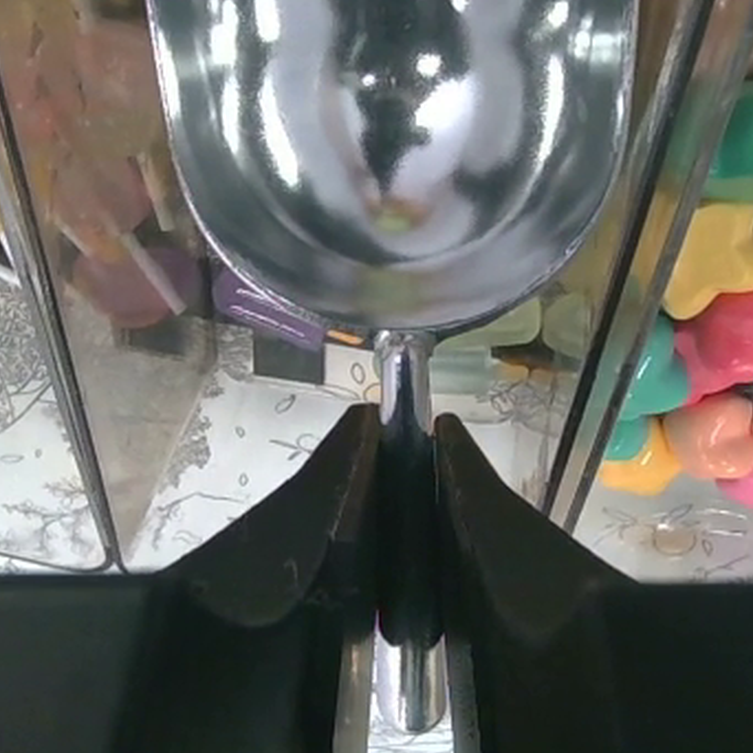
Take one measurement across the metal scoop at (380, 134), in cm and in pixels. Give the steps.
Physical size ≈ 5.9 cm
Endpoints: (170, 134), (624, 134)
Size in the image = 624 - 170 = 454 px
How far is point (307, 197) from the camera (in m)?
0.114
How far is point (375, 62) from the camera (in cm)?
10.6
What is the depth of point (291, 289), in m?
0.119
